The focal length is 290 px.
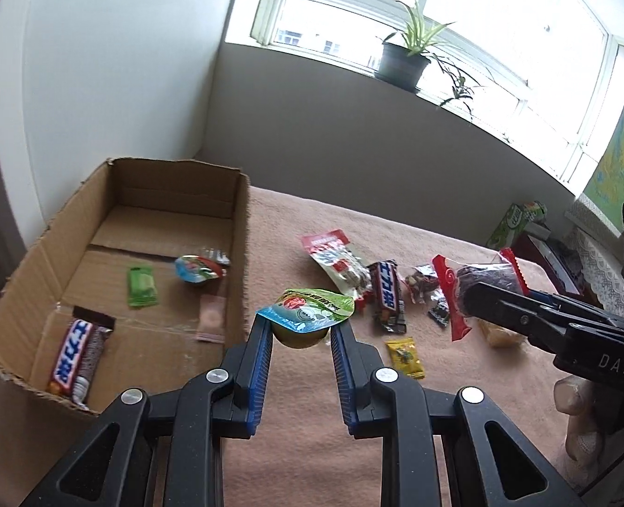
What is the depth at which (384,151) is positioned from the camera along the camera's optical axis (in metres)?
0.769

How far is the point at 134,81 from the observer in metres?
0.279

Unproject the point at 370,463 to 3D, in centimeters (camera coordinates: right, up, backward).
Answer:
(4.2, -14.8, -15.9)

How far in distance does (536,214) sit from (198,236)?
42.47 inches

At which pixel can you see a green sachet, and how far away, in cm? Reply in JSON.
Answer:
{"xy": [142, 287], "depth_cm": 20.9}

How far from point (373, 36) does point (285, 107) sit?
0.921 metres

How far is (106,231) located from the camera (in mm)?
237

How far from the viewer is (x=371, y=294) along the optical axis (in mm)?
288

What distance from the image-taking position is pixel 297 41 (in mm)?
1143

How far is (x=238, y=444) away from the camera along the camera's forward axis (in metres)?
0.149

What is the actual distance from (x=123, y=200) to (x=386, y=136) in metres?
0.689

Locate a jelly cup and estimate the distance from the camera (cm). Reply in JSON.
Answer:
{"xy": [302, 315], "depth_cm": 10.8}

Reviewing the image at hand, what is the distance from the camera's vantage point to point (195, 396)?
2.60 inches

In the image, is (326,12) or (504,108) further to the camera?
(504,108)

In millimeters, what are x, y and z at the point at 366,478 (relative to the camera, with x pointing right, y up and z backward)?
(39, -155, -150)

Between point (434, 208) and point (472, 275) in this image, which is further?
point (434, 208)

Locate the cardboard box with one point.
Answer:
(240, 236)

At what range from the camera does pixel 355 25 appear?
108.5 centimetres

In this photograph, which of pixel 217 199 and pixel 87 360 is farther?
pixel 217 199

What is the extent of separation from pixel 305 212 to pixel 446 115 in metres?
0.619
